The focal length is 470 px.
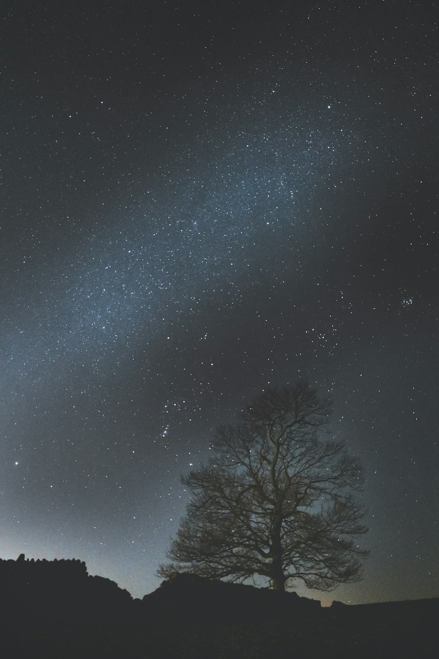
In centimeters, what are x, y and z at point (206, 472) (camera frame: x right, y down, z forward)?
(-41, 453, 1481)

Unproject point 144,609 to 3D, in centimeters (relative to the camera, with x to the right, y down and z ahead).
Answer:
(-188, 699, 1165)

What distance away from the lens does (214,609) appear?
11.7 metres

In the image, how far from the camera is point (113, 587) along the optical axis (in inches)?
520

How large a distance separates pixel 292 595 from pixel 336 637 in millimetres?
4376

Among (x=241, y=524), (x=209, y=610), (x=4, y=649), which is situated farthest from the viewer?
(x=241, y=524)

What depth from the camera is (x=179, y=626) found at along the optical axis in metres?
10.3

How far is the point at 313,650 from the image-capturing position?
796 cm

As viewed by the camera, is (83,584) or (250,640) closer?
(250,640)

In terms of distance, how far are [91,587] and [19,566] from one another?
2.12m

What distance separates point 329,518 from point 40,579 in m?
8.36

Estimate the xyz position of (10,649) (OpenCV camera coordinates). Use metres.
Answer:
(-3.87, 5.93, 8.62)

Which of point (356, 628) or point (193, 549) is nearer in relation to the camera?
point (356, 628)

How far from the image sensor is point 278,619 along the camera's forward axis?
10328 mm

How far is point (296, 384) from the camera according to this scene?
15625 mm

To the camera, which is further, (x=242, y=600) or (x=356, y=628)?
(x=242, y=600)

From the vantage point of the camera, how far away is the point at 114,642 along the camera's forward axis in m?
8.99

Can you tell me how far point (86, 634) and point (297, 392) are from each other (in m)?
9.05

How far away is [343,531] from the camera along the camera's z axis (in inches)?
543

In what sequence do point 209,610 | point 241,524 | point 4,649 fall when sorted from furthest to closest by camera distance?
point 241,524
point 209,610
point 4,649

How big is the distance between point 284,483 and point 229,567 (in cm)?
308

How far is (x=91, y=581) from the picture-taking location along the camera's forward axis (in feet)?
43.7

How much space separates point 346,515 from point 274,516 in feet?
7.06
